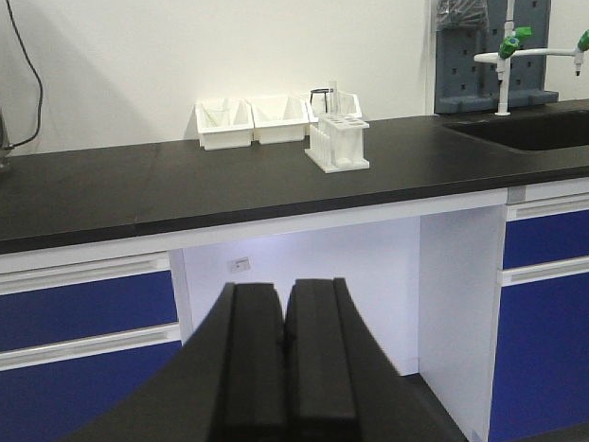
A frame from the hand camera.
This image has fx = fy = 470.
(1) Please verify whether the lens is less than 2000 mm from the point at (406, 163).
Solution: Yes
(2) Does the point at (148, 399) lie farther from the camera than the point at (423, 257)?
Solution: No
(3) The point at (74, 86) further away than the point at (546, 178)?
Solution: Yes
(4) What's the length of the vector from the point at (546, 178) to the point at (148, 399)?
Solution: The distance is about 978 mm.
